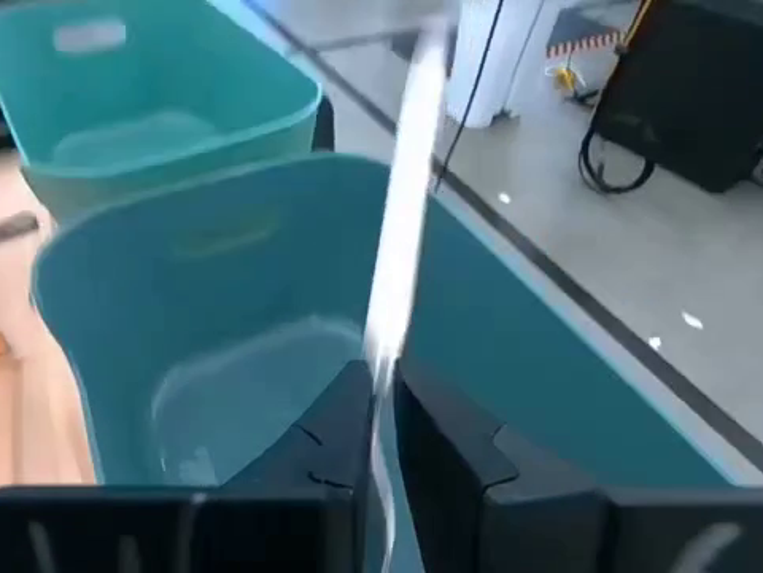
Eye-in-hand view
Where is the all-silver fork at pixel (x=404, y=237) left-right relative to the gripper fingers, and how far? Tell me briefly.
Answer:
0.5 centimetres right, approximately.
What advance is still needed to bring the fingertips level with the all-silver fork at pixel (x=404, y=237)? Tell me briefly.
Answer:
Still 1.9 centimetres.
For the hand to aim right at the all-silver fork at pixel (x=404, y=237), up or down according to its camera? Answer in a sentence.
Answer:
Shift up.
